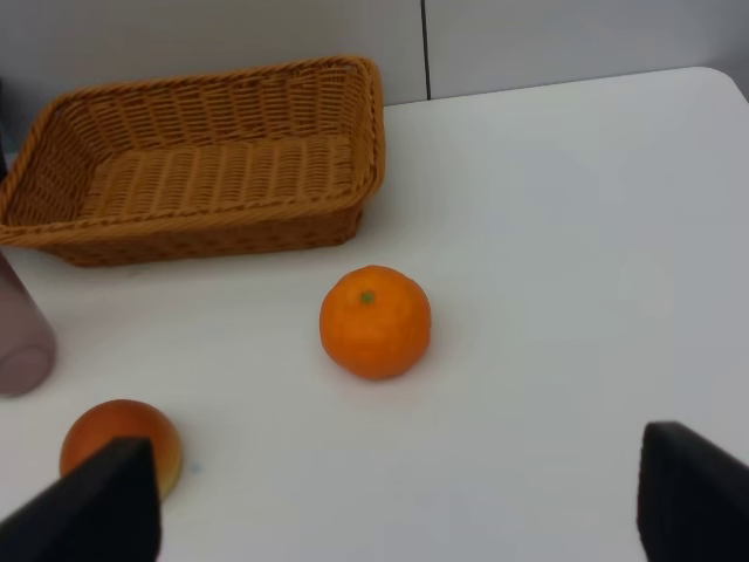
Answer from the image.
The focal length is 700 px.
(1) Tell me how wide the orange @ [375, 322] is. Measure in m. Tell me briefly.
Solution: Approximately 0.069 meters.
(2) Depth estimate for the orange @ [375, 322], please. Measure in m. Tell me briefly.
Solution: About 0.423 meters from the camera.
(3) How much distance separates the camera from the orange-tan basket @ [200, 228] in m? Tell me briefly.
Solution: Roughly 0.494 meters from the viewpoint.
